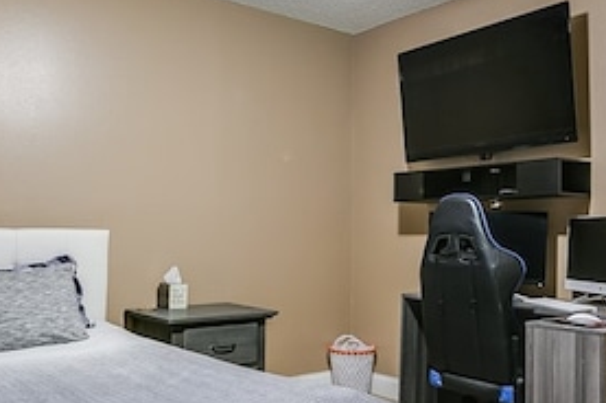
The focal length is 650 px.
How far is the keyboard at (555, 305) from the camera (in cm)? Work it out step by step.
Edge pixels: (513, 303), (597, 311)
True size ~ 37.8 cm
Apparent size = sqrt((597 - 513)**2 + (311 - 303)**2) = 84 px
Depth = focal length * true size / apparent size = 650 * 37.8 / 84 = 292.5 cm
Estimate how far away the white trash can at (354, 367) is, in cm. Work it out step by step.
Edge pixels: (351, 334), (351, 389)
True size ~ 35.6 cm
Apparent size = 389 - 334 = 55 px
Depth = focal length * true size / apparent size = 650 * 35.6 / 55 = 420.7 cm
